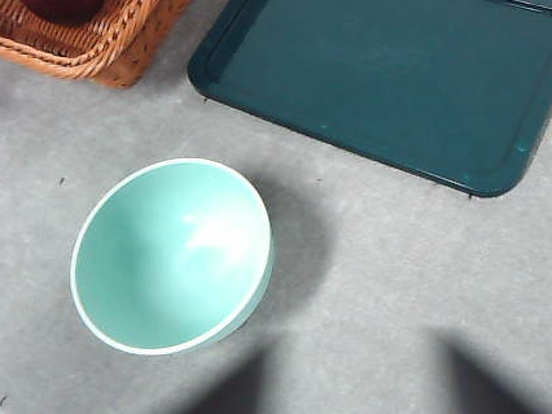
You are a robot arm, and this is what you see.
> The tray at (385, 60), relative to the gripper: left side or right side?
right
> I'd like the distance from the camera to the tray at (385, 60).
43 cm
